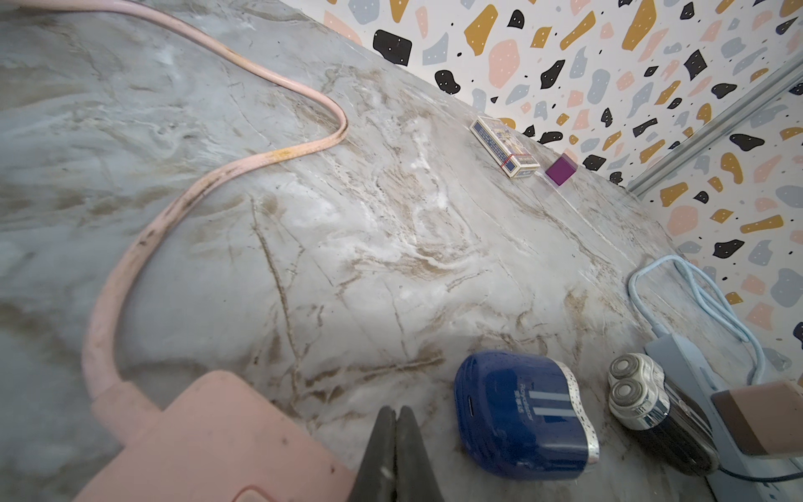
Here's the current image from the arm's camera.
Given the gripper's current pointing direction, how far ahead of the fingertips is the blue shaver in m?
0.015

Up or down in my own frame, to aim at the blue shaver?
down

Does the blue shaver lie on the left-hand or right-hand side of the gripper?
right

